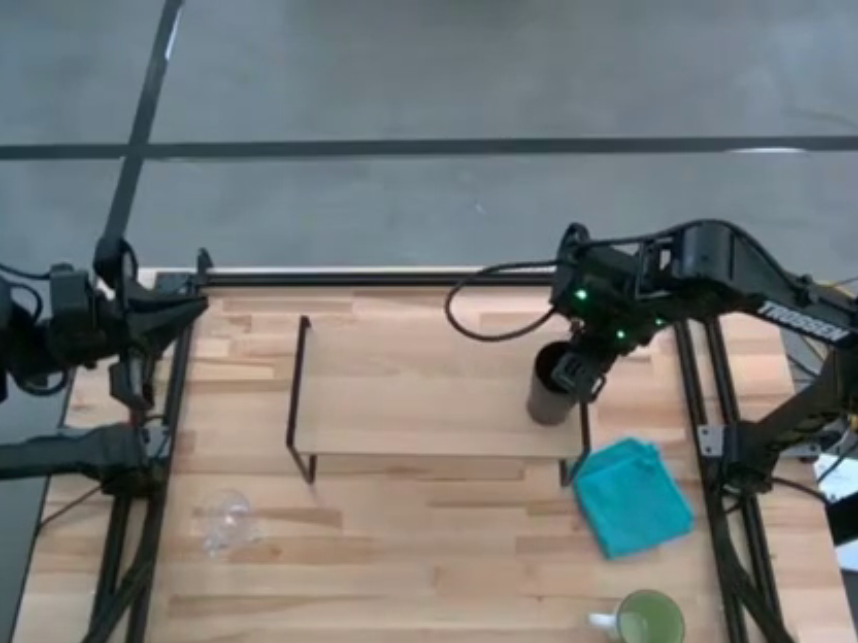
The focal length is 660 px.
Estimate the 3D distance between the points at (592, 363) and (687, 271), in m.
0.174
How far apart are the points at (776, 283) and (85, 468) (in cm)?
85.6
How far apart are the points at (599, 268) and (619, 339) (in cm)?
11.9
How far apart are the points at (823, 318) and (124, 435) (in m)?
0.855
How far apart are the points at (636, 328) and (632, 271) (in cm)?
8.1
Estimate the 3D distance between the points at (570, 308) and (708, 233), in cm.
15.9
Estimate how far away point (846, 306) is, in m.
0.609
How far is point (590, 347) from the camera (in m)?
0.751
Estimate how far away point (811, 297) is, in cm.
60.1
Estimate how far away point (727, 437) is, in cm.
92.5
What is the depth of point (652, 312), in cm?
64.0
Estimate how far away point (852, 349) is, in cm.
61.9
